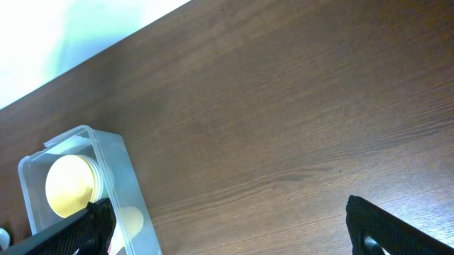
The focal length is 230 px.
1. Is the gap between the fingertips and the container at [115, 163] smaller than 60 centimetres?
Yes
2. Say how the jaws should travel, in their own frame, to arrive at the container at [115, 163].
Left 21.1 centimetres, down 17.6 centimetres, forward 29.8 centimetres
